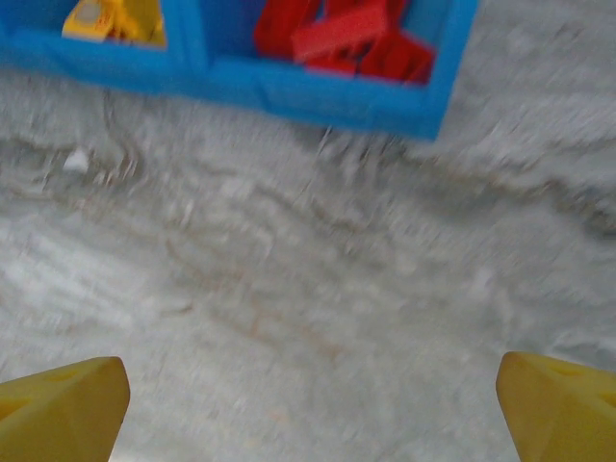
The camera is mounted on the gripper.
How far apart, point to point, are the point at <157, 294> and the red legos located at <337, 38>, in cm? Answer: 20.6 centimeters
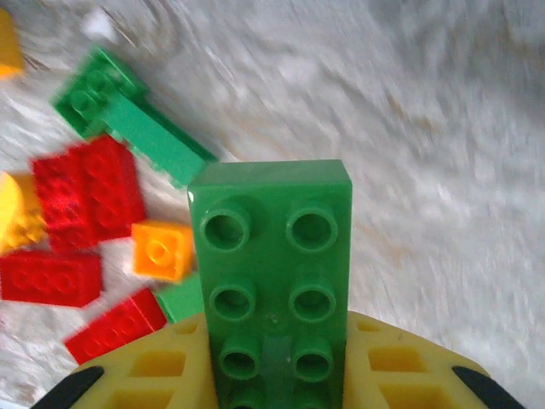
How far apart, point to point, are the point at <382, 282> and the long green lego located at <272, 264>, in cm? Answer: 16.2 centimeters
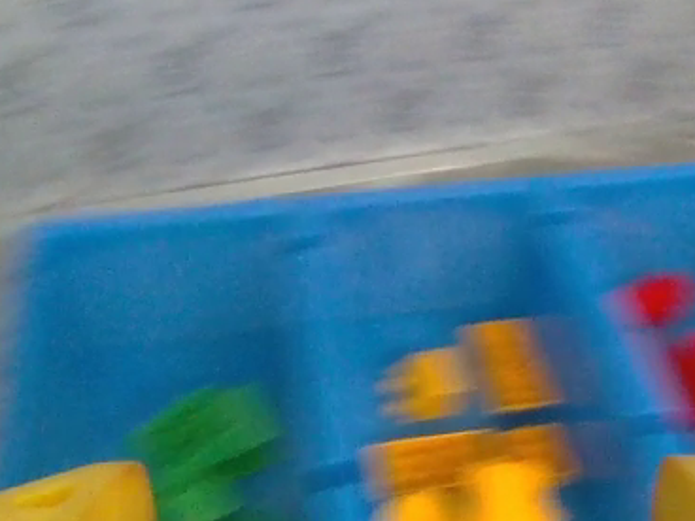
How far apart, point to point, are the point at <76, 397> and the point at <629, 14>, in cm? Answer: 50.8 centimeters
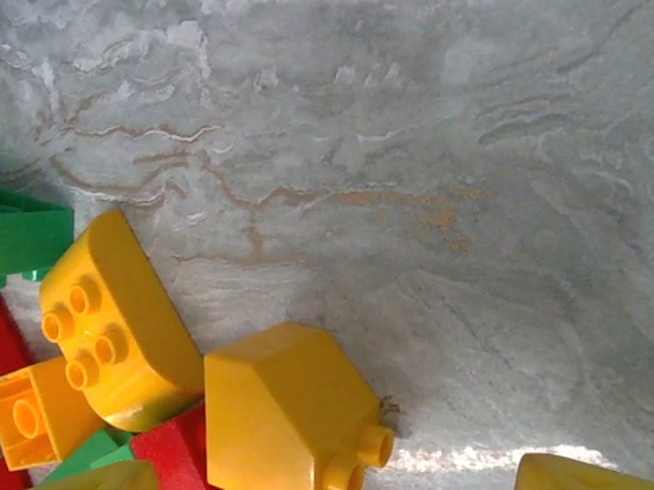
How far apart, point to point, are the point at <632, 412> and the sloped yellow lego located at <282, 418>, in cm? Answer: 6.9 centimeters
